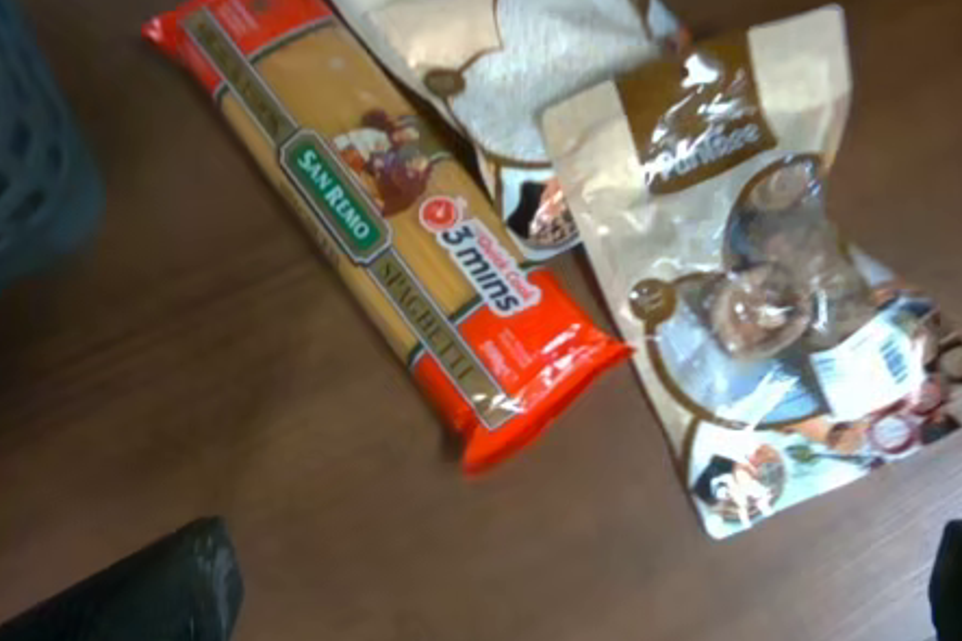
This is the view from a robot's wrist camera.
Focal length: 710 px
Need the left-right offset of the bag @ (806,370) wrt the fingertips. I need it in centimeters.
Answer:
10.8 cm right
Along the tool's pointing axis, how far past the tip is the bag @ (806,370) (centimeters)?
Answer:
23.4 cm
